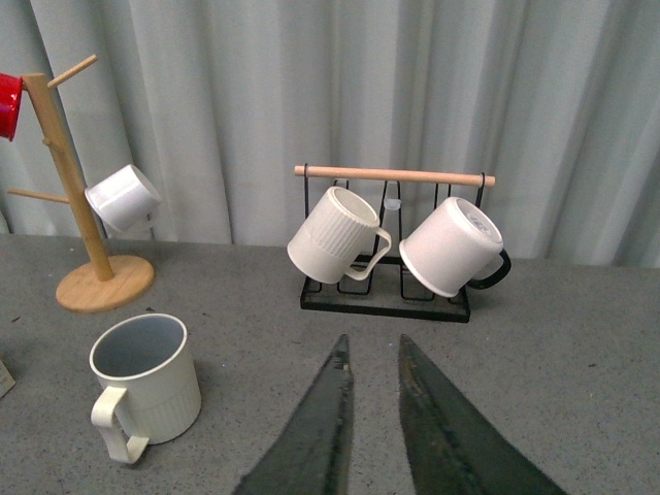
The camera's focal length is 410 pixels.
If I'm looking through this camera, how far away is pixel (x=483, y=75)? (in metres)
0.543 metres
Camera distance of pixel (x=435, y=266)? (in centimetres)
46.5 centimetres
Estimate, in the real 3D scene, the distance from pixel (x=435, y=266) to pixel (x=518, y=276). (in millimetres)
236 millimetres
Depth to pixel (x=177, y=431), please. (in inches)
15.0 inches
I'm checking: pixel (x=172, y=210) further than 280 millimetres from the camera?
yes
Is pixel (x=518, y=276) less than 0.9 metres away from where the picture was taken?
yes
